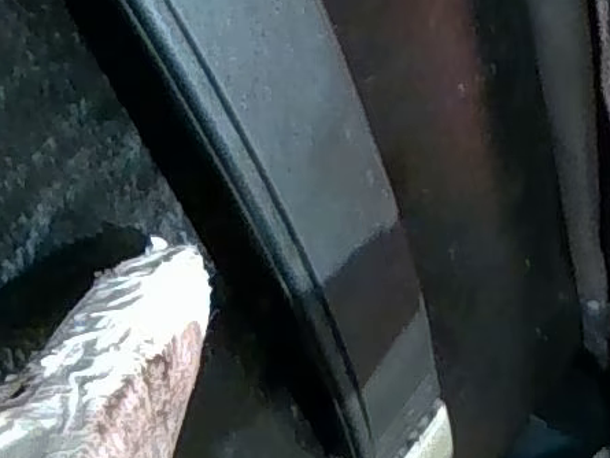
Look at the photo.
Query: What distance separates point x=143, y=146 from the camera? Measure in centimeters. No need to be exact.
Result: Approx. 15 cm
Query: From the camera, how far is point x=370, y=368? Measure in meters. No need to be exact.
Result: Approx. 0.18 m
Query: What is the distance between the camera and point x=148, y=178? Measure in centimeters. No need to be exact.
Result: Approx. 15 cm
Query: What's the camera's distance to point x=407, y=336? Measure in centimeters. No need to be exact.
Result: Approx. 19 cm
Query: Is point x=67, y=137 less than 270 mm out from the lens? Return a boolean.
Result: True
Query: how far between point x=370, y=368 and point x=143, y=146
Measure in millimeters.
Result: Approx. 63 mm
